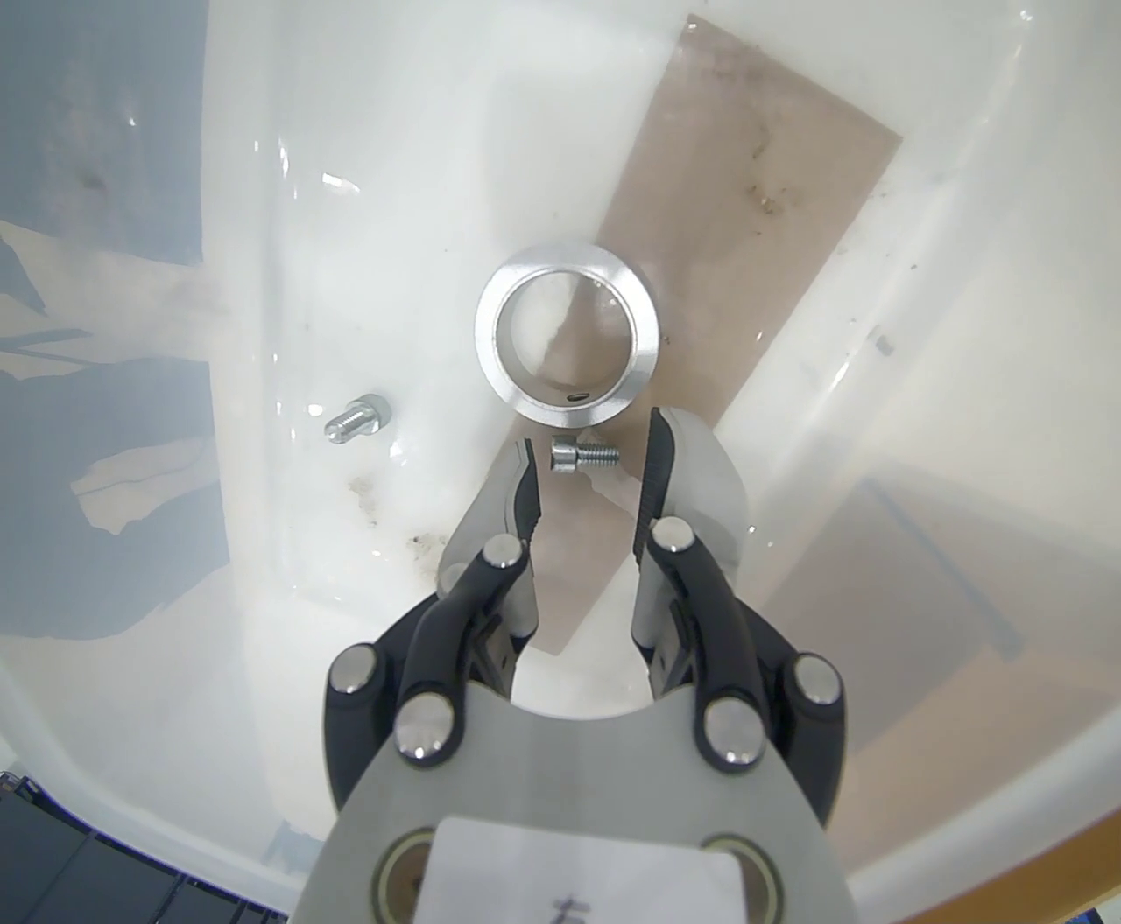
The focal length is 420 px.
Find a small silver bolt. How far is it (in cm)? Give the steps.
Location: (582, 457)
Endpoints: (551, 453), (618, 453)
Apparent span = 618 - 551 = 67 px
True span: about 2.2 cm
Depth = focal length * true span / apparent span = 420 * 2.2 / 67 = 13.8 cm
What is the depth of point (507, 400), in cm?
12.8
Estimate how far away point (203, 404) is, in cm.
14.4
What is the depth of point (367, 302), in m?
0.124
